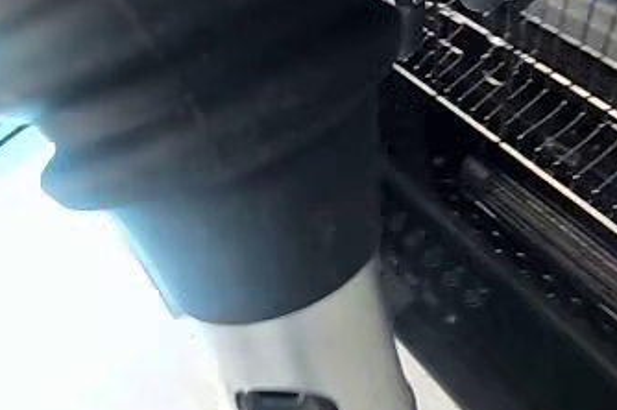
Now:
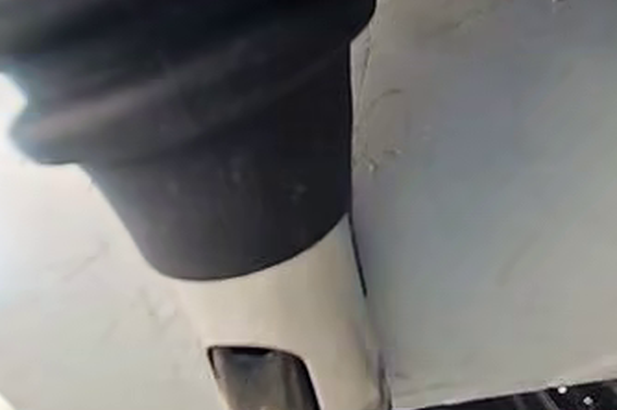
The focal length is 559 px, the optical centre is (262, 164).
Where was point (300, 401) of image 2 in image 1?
moved
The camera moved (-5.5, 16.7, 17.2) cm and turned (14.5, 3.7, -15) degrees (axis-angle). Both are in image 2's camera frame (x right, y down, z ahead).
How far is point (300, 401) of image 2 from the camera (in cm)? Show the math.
Match in image 1: it moved, so can't triangulate
Depth by eye ≈ 7.5 cm
